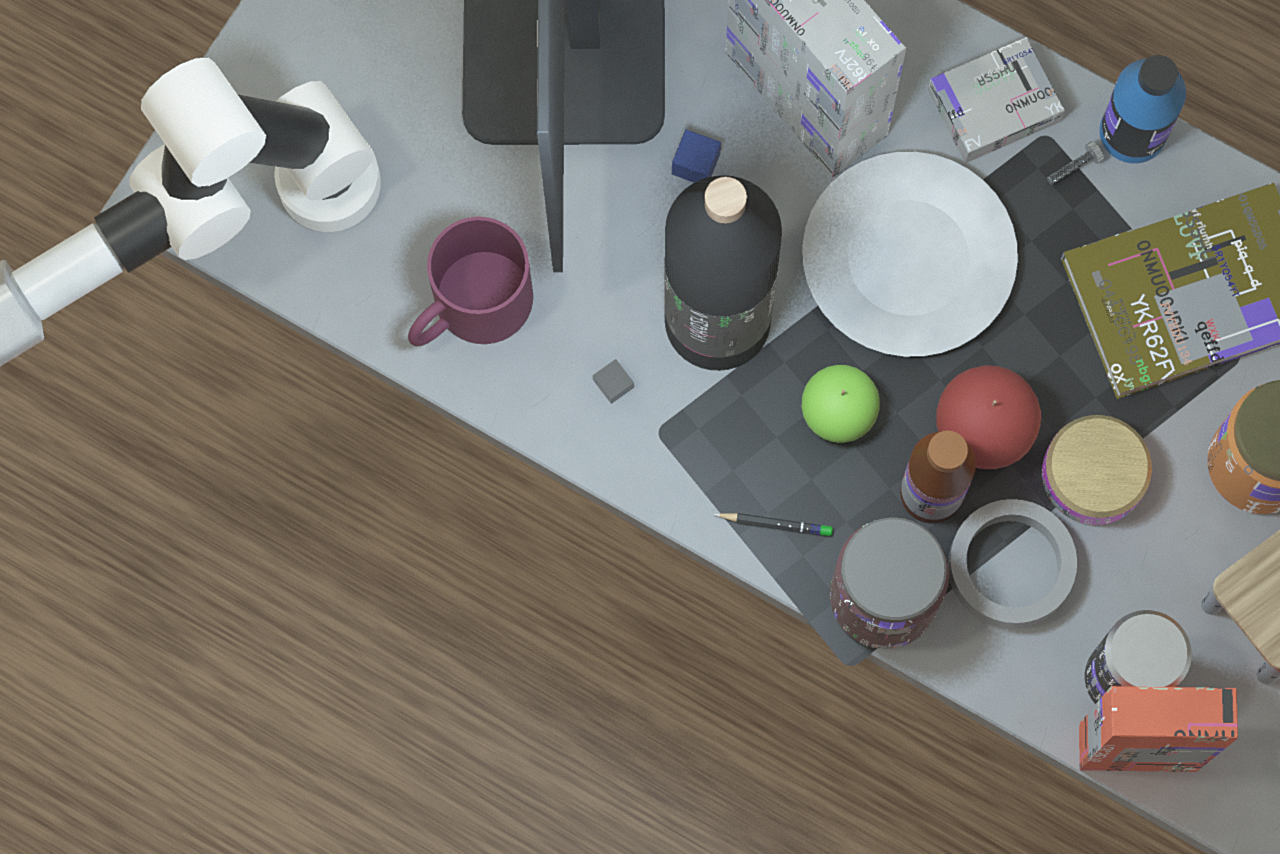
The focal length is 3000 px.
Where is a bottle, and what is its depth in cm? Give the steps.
Location: (937, 477)
Endpoints: (908, 464), (967, 488)
Span in the image = sqrt((967 - 908)**2 + (488 - 464)**2) = 64 px
Actual span ~ 5.0 cm
Distance = focal length * actual span / span in the image = 3000 * 5.0 / 64 = 234.4 cm
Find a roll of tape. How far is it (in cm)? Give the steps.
Location: (1034, 520)
Endpoints: (983, 621), (1041, 506)
Span in the image = sqrt((1041 - 983)**2 + (621 - 506)**2) = 129 px
Actual span ~ 10.5 cm
Distance = focal length * actual span / span in the image = 3000 * 10.5 / 129 = 244.2 cm
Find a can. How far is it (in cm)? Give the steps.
Location: (1096, 470)
Endpoints: (1072, 519), (1121, 421)
Span in the image = sqrt((1121 - 1072)**2 + (519 - 421)**2) = 110 px
Actual span ~ 9.0 cm
Distance = focal length * actual span / span in the image = 3000 * 9.0 / 110 = 245.5 cm
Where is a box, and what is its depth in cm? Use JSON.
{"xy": [1157, 728], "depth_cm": 221.0}
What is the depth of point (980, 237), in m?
2.485
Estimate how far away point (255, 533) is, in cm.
336.4
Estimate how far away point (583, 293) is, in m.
2.485
